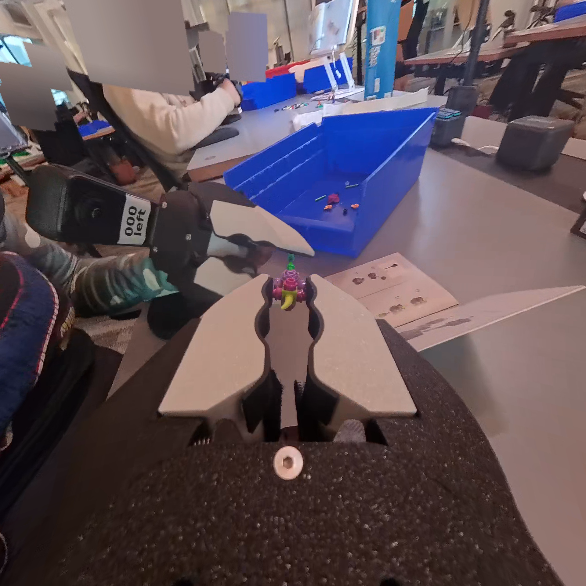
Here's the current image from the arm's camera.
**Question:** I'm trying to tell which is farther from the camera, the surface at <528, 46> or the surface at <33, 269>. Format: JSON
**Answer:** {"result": "surface at <528, 46>"}

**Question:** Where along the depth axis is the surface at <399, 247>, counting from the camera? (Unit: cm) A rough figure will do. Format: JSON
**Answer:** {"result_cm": 32}

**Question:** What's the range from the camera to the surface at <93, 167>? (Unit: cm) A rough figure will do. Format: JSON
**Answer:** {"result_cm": 221}

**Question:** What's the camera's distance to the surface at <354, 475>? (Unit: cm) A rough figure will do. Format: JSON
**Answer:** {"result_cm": 5}

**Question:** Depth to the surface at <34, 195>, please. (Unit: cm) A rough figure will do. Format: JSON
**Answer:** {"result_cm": 14}

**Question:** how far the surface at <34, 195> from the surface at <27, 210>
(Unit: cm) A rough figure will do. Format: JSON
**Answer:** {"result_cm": 1}

